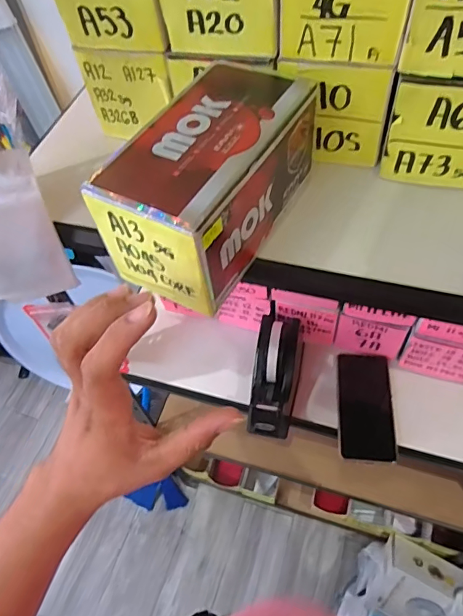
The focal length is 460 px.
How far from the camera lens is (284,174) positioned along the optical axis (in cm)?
36.1

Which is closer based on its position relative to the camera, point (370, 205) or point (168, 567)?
point (370, 205)

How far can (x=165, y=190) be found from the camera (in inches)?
11.70

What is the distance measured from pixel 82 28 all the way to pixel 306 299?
42.3 cm

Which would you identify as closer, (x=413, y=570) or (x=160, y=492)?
(x=413, y=570)

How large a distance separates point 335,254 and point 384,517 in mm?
1030

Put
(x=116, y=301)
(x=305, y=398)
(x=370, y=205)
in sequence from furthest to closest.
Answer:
(x=305, y=398), (x=370, y=205), (x=116, y=301)

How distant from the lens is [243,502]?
54.27 inches

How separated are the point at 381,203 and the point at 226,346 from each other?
1.280 feet

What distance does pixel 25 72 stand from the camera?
83.6 centimetres

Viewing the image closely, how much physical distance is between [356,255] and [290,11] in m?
0.190

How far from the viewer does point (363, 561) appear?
1.142m

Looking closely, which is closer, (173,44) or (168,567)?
(173,44)

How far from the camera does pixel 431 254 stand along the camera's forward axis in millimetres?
363

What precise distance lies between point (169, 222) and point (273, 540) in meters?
1.280

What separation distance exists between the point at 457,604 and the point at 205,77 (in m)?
1.166

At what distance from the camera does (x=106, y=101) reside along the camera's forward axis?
1.503ft

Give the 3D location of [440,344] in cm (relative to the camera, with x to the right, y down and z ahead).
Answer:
(28.1, 4.9, 61.4)

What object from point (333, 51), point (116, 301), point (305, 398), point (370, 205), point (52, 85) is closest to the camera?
point (116, 301)

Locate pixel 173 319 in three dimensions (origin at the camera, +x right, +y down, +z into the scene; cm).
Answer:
(-10.1, 2.0, 79.5)

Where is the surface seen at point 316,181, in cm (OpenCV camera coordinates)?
(7.8, -11.7, 41.9)

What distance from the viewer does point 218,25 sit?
36.5 cm

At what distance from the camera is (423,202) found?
397mm
